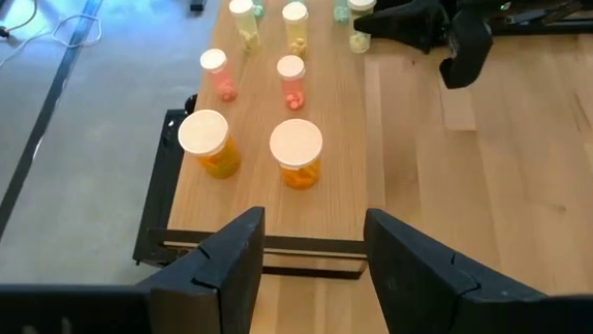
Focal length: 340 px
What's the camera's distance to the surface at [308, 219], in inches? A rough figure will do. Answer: 13 inches
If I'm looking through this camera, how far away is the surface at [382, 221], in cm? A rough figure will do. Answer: 9 centimeters
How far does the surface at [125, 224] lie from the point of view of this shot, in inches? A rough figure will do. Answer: 53 inches
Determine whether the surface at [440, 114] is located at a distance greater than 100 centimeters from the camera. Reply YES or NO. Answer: NO
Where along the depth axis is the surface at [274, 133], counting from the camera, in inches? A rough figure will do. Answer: 12 inches
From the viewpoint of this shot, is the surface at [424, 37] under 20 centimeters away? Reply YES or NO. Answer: NO
